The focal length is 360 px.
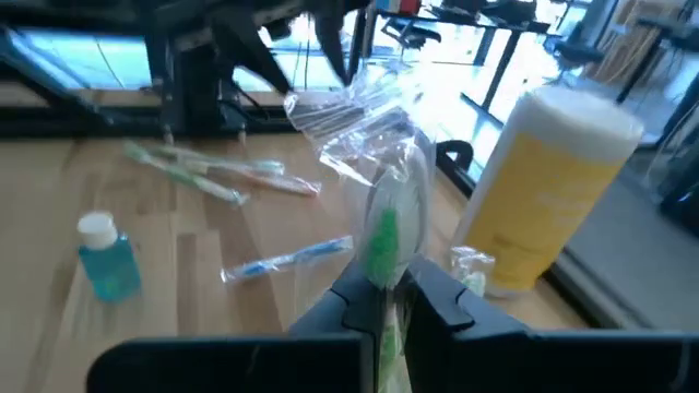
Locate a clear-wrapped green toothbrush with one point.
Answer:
[381,246]

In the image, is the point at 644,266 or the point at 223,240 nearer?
the point at 223,240

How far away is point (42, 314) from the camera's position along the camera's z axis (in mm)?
290

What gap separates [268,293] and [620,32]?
4128 millimetres

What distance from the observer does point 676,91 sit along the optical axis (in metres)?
2.86

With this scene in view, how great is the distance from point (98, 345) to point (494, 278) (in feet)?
1.21

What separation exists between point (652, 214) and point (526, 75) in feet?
6.50

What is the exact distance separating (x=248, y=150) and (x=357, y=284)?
49.5 centimetres

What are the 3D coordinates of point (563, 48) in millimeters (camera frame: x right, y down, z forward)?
(2062, -1472, 3503)

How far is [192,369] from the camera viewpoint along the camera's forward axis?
35mm

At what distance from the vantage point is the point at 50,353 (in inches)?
10.57

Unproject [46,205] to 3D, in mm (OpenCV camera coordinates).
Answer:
(-339, 11, 382)

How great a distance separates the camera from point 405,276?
82mm

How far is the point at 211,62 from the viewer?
500 millimetres

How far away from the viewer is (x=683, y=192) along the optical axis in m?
2.31

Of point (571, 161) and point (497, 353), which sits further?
point (571, 161)

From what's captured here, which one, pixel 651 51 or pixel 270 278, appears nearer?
pixel 270 278

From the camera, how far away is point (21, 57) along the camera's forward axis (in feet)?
1.43
